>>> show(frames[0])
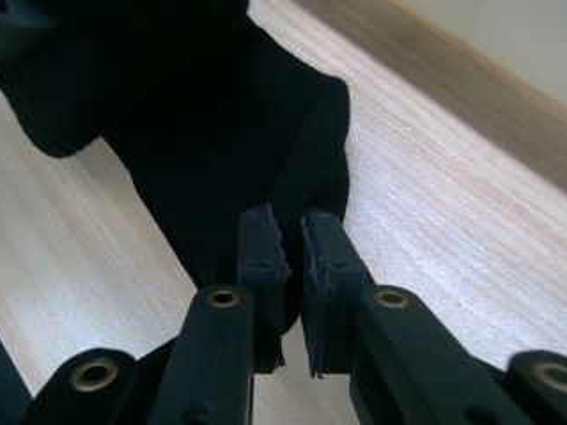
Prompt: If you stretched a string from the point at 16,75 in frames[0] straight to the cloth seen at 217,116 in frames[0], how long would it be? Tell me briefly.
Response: Somewhere around 0.069 meters.

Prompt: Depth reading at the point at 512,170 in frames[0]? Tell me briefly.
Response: Estimated at 0.136 meters.

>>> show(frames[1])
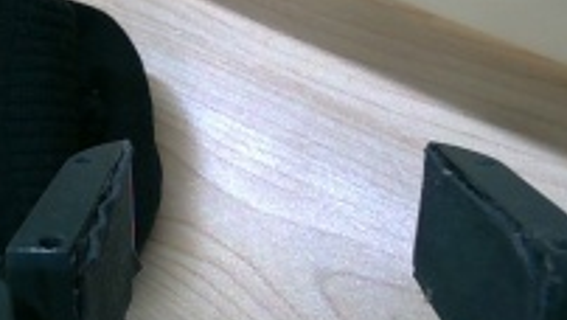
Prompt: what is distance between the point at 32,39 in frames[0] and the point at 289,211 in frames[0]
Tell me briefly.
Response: 0.068 meters

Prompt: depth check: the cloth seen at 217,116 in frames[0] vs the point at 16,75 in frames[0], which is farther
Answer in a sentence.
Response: I think the cloth seen at 217,116 in frames[0].

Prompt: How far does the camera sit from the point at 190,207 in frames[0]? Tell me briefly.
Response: 0.134 meters, roughly.

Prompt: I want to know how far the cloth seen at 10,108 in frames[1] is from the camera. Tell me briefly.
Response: 0.154 meters from the camera.

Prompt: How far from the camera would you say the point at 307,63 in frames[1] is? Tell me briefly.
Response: Somewhere near 0.179 meters.

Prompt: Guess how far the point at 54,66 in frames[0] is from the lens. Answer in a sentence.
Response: It's roughly 0.083 meters from the lens.

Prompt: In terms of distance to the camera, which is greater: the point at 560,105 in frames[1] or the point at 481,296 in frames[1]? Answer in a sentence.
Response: The point at 560,105 in frames[1] is the farther one.

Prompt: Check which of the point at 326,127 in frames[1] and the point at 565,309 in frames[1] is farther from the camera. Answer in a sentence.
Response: The point at 326,127 in frames[1] is the farther one.

